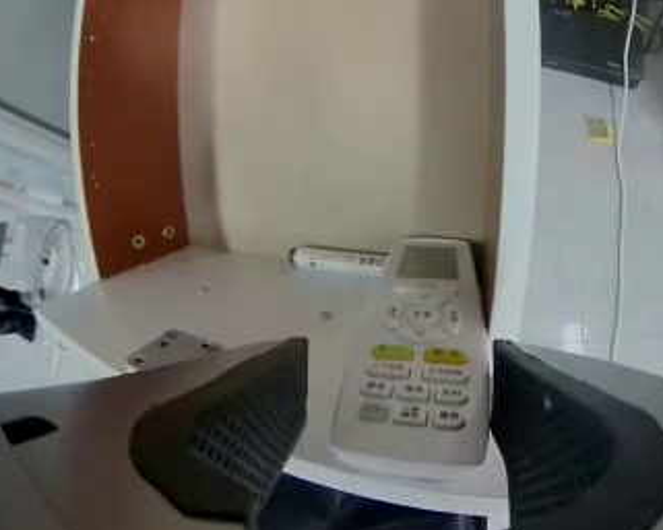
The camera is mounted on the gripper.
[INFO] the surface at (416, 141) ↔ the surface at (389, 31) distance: 7.4 centimeters
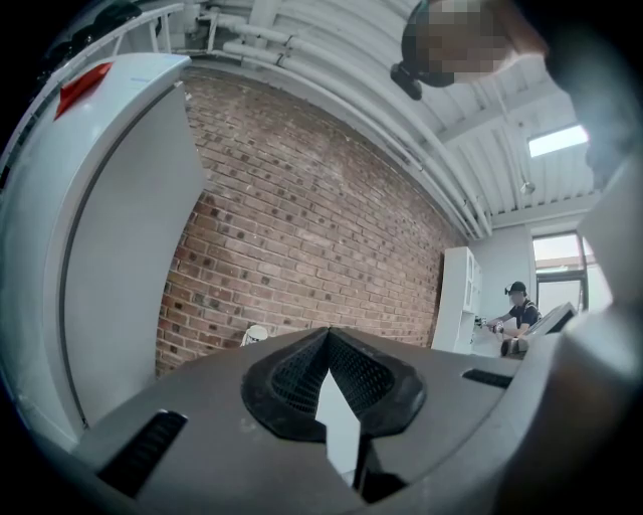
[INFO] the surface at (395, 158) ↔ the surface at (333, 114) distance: 73.0 centimeters
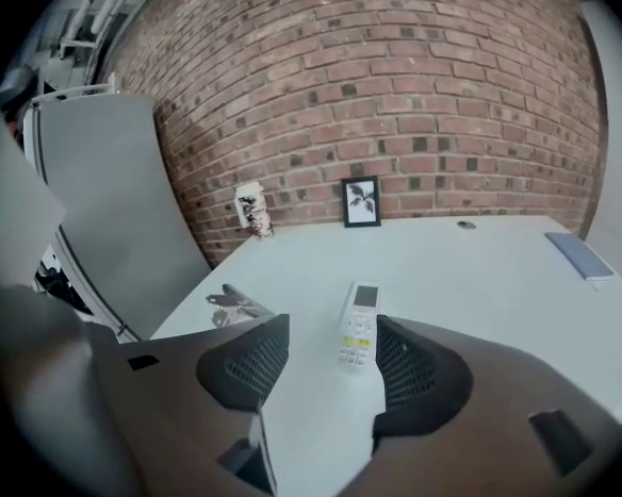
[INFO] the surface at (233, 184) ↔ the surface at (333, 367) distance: 64.1 centimeters
